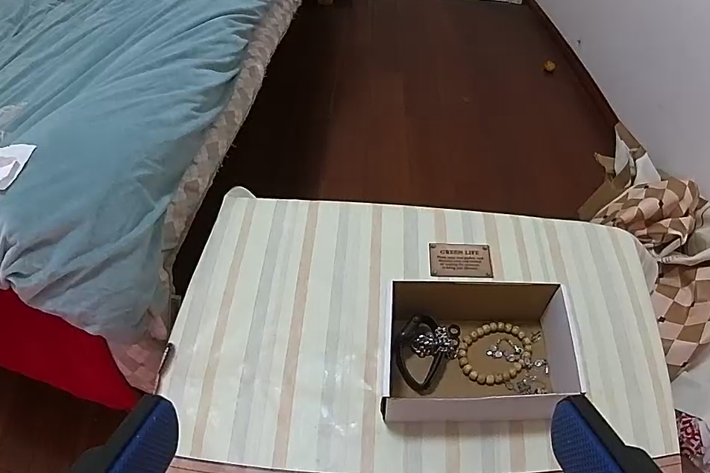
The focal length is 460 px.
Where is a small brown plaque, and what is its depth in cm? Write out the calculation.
Position in the image: (447, 258)
Edge pixels: (429, 260), (491, 260)
Size in pixels = 491 - 429 = 62 px
Real size ~ 7.5 cm
Depth = focal length * real size / size in pixels = 460 * 7.5 / 62 = 55.6 cm
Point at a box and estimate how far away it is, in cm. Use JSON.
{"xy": [468, 305], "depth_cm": 46.2}
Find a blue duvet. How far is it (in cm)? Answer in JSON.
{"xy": [99, 45], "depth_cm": 68.5}
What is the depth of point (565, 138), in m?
1.397
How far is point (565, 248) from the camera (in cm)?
54.7
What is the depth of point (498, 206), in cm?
121.5
